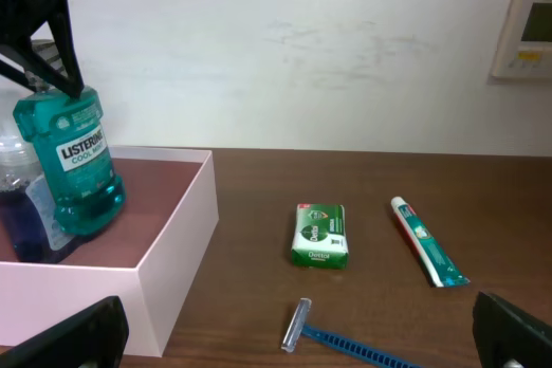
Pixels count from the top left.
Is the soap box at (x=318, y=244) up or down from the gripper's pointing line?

Go down.

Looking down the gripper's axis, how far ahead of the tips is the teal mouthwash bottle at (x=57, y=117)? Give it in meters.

0.206 m from the fingertips.

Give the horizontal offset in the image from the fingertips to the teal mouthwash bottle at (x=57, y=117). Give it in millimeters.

Around 194 mm left.

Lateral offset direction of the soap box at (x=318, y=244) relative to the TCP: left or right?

Pretty sure it's right.

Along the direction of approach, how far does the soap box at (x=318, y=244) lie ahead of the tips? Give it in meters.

It's 0.221 m.

